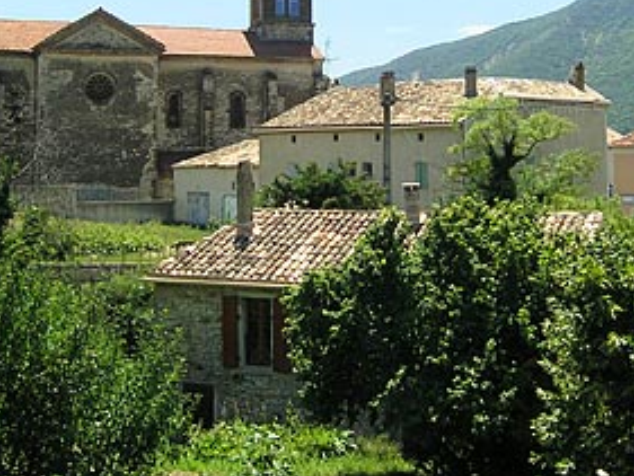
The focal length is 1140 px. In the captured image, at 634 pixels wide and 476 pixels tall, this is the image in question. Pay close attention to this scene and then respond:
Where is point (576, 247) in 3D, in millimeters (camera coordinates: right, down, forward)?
(2204, 76, 9637)

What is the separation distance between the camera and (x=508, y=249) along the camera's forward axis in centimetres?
1526

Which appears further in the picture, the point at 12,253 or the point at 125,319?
the point at 125,319

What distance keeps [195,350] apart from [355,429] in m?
3.89

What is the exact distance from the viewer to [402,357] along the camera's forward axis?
52.4 feet

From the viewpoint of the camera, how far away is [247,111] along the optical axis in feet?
194

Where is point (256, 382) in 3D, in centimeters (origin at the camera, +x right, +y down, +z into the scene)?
(-120, 285, 2270)

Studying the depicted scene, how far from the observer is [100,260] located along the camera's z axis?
34001mm

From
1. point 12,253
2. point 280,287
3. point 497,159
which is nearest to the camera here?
point 12,253

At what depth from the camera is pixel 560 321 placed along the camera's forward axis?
9.08 metres

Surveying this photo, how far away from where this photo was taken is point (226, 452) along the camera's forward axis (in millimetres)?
20268

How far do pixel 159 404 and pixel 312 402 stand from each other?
3.02 metres

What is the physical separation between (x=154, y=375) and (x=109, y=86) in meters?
41.7

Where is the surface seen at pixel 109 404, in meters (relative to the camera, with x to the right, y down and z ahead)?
(-2.43, 1.95, 13.48)

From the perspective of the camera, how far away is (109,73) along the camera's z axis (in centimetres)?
5478

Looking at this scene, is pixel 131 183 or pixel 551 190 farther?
pixel 131 183

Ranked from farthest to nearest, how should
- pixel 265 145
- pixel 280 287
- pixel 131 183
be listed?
1. pixel 131 183
2. pixel 265 145
3. pixel 280 287

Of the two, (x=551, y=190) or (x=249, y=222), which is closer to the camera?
(x=249, y=222)

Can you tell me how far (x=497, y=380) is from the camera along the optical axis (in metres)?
15.1

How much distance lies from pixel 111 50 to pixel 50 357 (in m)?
43.3

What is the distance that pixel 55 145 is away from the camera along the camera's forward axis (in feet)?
179

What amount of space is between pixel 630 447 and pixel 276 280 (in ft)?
46.3

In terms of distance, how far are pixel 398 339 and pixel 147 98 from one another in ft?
135
